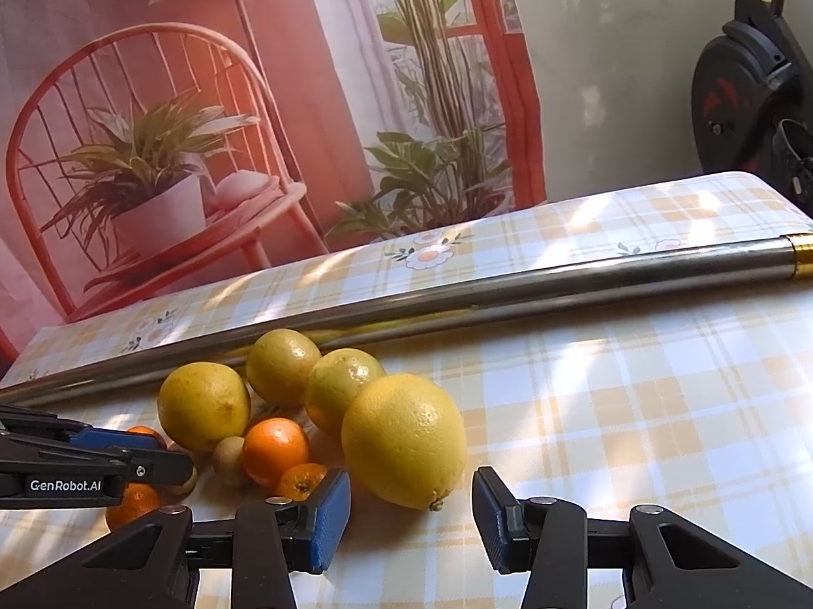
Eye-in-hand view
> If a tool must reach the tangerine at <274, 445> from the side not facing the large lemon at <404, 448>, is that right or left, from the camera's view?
left
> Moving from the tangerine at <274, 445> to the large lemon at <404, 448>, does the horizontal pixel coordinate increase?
yes
